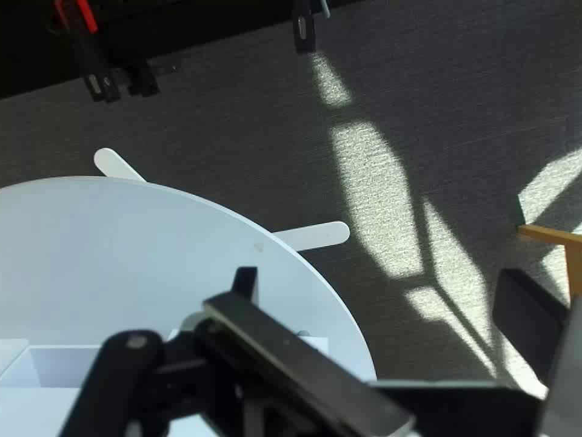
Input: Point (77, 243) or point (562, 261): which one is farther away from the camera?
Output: point (562, 261)
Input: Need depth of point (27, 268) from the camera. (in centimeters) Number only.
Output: 76
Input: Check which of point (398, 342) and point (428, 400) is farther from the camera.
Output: point (398, 342)
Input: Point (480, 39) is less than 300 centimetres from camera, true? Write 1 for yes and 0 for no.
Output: 1
